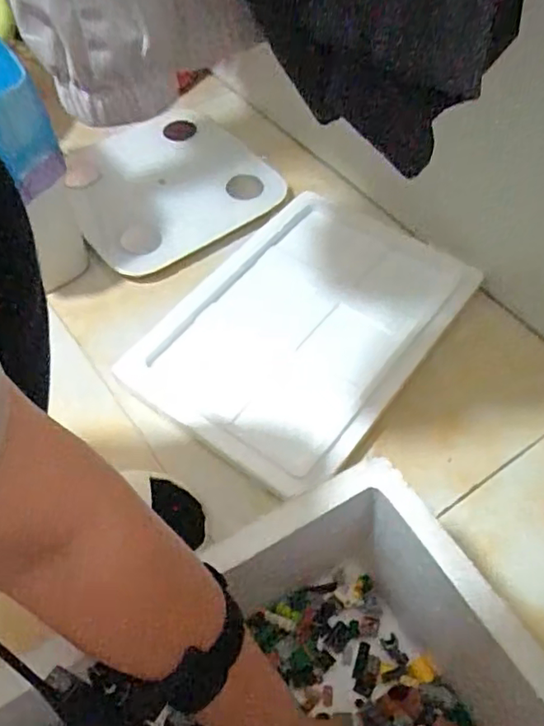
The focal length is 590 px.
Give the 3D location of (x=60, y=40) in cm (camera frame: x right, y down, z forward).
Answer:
(-9.2, -14.0, 26.6)

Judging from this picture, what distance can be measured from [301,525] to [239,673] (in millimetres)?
105

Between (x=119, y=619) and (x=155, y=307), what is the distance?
1.895 ft

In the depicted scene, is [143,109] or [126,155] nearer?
[143,109]

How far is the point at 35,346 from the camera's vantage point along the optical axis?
1.328 ft

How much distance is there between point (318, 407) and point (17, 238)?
1.307ft

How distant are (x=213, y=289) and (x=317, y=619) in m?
0.449

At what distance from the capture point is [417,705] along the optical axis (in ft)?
1.580

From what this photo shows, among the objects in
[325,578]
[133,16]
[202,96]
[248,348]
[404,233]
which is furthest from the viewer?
[202,96]

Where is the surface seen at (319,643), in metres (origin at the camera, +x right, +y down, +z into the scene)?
(0.043, 0.255, 0.524)

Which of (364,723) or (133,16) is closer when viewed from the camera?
(133,16)

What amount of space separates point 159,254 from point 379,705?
0.605 metres

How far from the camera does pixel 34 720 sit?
0.452m

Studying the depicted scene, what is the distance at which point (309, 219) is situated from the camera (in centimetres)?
83.7

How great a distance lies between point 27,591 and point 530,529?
513mm

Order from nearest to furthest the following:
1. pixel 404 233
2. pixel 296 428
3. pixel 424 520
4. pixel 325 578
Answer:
1. pixel 424 520
2. pixel 325 578
3. pixel 296 428
4. pixel 404 233

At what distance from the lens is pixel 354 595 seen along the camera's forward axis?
0.537m

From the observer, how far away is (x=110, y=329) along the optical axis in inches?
31.41

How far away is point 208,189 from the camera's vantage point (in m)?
0.895

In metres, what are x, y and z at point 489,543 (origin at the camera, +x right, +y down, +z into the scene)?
(0.221, 0.184, 0.596)

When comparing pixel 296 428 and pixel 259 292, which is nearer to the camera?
pixel 296 428

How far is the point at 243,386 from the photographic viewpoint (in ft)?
2.266

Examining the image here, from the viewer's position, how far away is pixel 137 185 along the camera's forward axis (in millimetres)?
897
